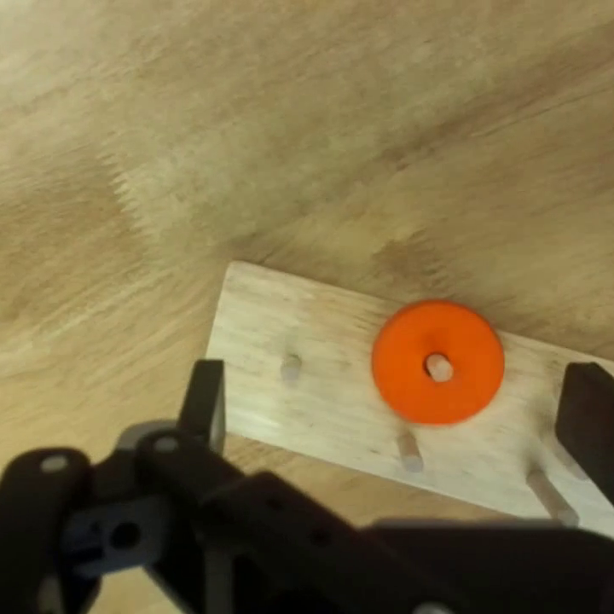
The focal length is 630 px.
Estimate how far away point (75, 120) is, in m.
0.205
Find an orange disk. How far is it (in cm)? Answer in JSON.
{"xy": [436, 327], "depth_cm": 19.0}
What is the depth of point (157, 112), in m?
0.201
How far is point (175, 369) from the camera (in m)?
0.210
